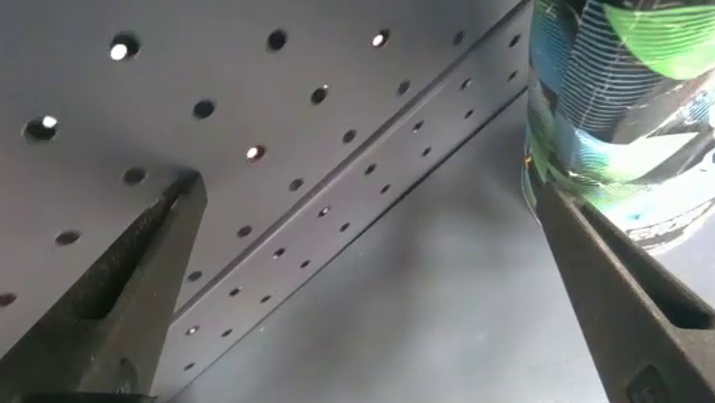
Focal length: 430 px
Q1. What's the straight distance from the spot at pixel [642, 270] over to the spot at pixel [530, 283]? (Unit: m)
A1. roughly 0.085 meters

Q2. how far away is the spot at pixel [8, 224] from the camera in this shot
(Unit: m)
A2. Approximately 0.093 meters.

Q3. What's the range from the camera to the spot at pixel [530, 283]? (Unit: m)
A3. Looks like 0.178 meters.

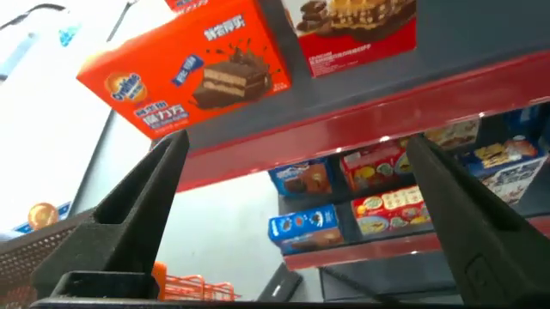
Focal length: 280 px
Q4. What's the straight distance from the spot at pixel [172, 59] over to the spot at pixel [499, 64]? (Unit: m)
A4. roughly 0.261 meters

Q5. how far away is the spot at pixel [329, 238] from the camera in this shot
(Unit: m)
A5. Approximately 0.546 meters.

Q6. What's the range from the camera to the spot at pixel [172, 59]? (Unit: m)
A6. Looks like 0.239 meters.

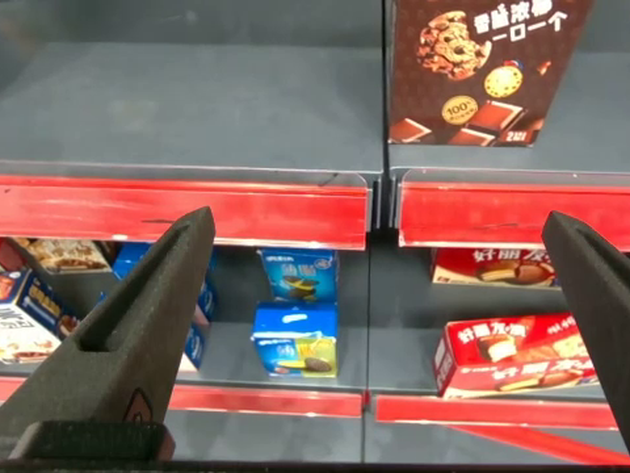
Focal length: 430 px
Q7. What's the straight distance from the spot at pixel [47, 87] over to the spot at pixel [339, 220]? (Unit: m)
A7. roughly 0.246 meters

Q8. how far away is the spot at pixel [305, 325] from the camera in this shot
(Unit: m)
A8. Approximately 0.525 meters.

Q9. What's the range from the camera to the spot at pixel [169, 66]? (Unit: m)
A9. Looks like 0.342 meters.

